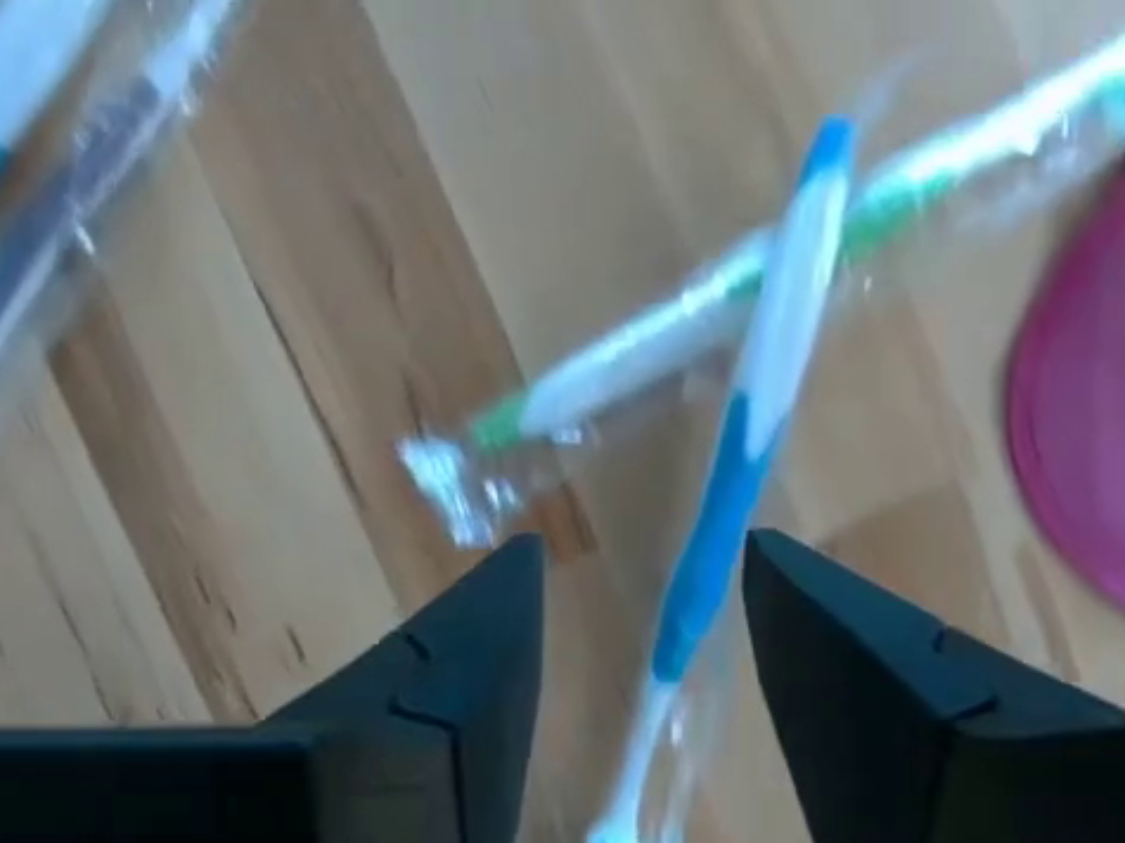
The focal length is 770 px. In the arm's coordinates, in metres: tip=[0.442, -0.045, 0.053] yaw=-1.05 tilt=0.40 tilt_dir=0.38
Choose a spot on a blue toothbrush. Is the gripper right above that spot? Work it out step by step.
Blue toothbrush: at (742, 451)
Spot straight below the gripper: (617, 518)
Error right in the image ≈ 0.021 m
Error up in the image ≈ 0.014 m
Image right, in the arm's axes = (cos(yaw), sin(yaw)) = (cos(-1.05), sin(-1.05)) = (0.498, -0.867)
Image up, in the arm's axes = (-sin(yaw), cos(yaw)) = (0.867, 0.498)
Move = error right * image right + error up * image up = 0.021 * (0.498, -0.867) + 0.014 * (0.867, 0.498) = (0.023, -0.011) m
Goal = tip + move = (0.442, -0.045) + (0.023, -0.011) = (0.465, -0.056) m
Distance to move = sqrt(0.023^2 + (-0.011)^2) = 0.025 m
Lined up (within 0.02 m)? 0.025 >= 0.02, so no
